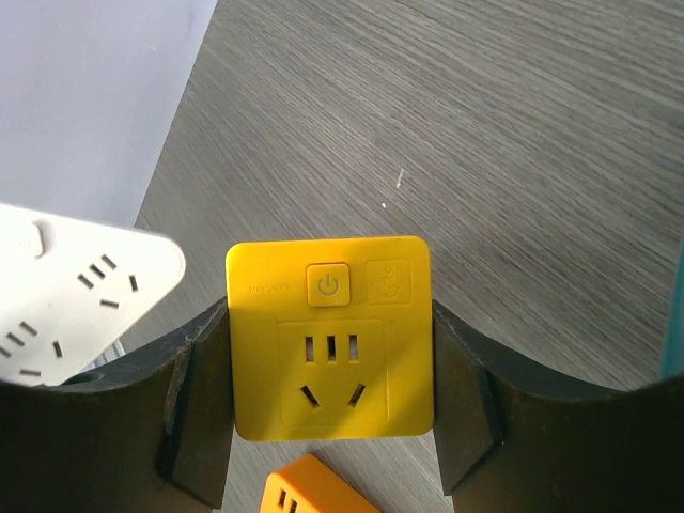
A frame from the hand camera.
Let me know how far beyond the spot at (227, 353) the spot at (44, 72) sits along the viewing direction.
25.3 cm
What's the camera depth reading for the spot at (462, 471)?
9.5 cm
Figure out the depth difference between the spot at (299, 424) and the closer spot at (156, 407)
4.3 cm
How far apart are the spot at (462, 471) and the spot at (299, 424) in real space, point to point?
4.5 cm
